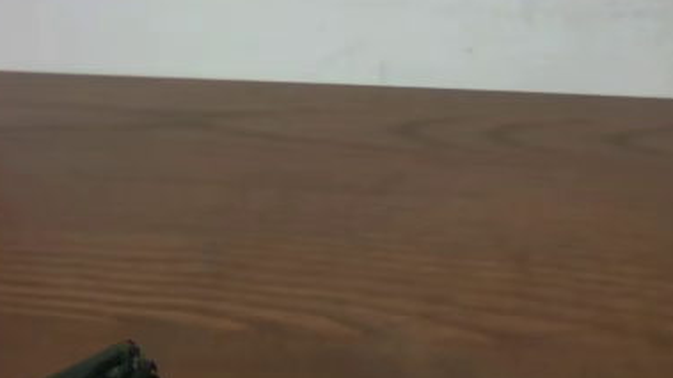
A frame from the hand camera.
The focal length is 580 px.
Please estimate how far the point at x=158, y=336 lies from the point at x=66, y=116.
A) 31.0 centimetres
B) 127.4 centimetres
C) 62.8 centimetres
A)
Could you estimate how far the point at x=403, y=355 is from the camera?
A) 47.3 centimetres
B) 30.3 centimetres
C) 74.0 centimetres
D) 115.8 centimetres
B)
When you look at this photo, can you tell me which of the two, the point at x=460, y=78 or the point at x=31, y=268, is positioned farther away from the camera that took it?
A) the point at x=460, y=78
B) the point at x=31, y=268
A)
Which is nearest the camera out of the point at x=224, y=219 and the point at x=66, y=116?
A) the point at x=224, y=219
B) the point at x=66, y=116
A)
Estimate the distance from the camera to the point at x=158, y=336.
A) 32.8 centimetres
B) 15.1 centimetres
A)
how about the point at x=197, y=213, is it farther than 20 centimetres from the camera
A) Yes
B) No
A)
